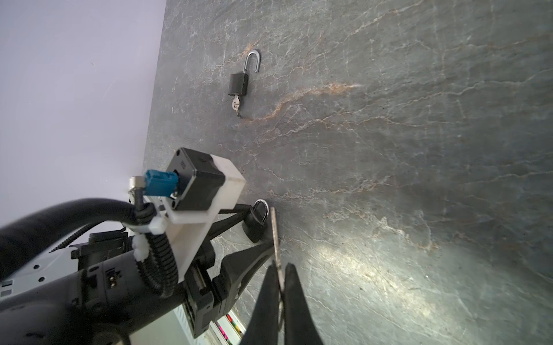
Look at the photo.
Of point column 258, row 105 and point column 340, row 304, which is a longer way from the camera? point column 258, row 105
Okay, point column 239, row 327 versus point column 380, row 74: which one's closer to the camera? point column 239, row 327
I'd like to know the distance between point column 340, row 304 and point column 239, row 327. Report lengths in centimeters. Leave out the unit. 15.5
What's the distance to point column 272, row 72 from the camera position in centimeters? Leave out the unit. 25.2
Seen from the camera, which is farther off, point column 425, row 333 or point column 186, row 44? point column 186, row 44
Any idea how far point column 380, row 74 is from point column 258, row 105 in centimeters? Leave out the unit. 15.2
